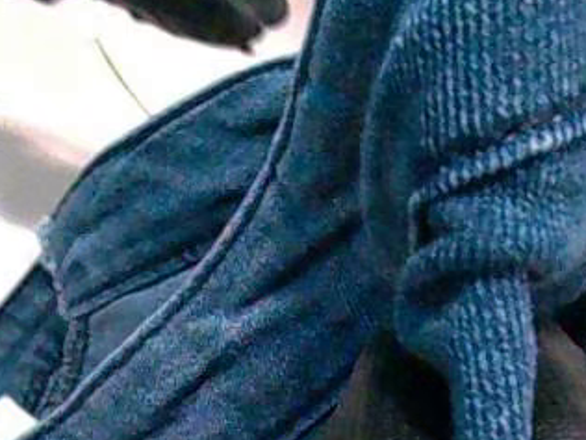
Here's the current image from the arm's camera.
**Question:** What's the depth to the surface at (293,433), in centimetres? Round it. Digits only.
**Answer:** 12

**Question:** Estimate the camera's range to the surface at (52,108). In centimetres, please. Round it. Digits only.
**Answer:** 44

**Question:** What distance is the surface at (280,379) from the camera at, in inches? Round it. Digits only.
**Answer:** 5

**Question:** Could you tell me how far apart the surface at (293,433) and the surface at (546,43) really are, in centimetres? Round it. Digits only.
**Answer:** 8

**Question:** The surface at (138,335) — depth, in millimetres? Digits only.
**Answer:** 133

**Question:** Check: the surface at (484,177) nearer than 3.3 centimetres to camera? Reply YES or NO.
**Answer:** NO.

